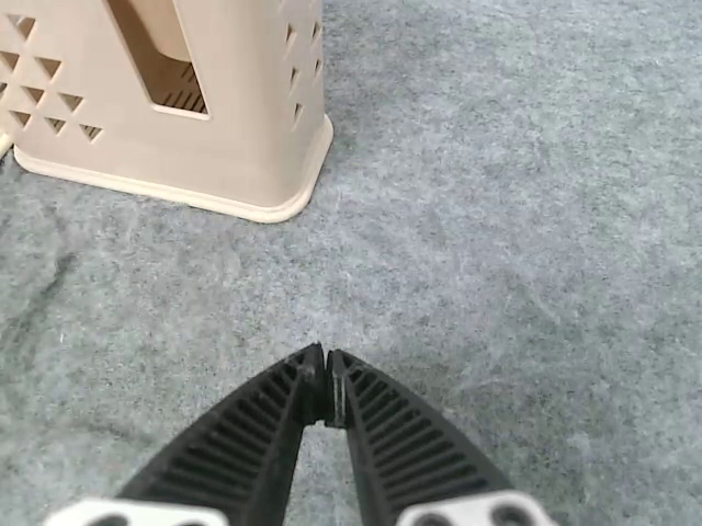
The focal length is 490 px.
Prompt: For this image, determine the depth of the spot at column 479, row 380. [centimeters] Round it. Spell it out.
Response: Eighteen centimetres.

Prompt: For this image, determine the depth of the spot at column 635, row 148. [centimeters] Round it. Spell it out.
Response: Twenty-four centimetres.

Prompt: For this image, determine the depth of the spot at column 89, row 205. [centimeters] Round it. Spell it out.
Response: Twenty-one centimetres.

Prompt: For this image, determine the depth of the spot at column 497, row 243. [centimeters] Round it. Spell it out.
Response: Twenty-one centimetres.

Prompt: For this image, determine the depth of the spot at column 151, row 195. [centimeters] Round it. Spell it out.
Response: Twenty-one centimetres.

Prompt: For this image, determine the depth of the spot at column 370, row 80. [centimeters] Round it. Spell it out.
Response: Twenty-six centimetres.

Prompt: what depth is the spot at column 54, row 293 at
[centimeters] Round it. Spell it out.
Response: Nineteen centimetres.

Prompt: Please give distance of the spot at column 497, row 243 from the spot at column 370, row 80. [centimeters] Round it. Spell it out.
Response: Eleven centimetres.

